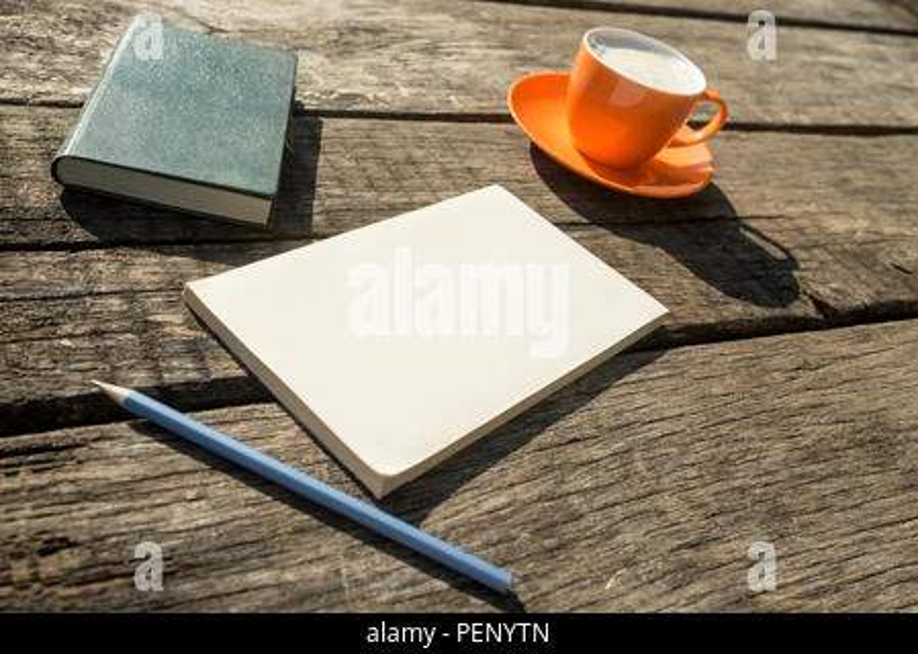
**Question:** Work out which of the blue pencil and the orange coffee cup is closer to the camera.
**Answer:** blue pencil

**Question:** How long is it, the blue pencil in centimetres? Just the number.
**Answer:** 15.9

**Question:** Which lies at a shorter distance from the camera: the orange saucer or the green book?
**Answer:** green book

**Question:** For a two-finger grasp, how wide is the blue pencil in centimetres? Just the number.
**Answer:** 0.6

**Question:** i need the depth for the book cover located at (424, 330)
Answer in centimetres. Just the number.
**Answer:** 45.6

**Question:** The green book width in centimetres? Just the number.
**Answer:** 9.8

